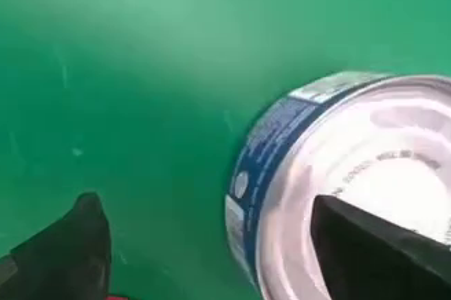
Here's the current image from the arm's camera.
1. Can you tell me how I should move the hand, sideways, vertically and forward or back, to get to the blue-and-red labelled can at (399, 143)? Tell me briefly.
You'd move 50 mm right, 13 mm up and 17 mm forward.
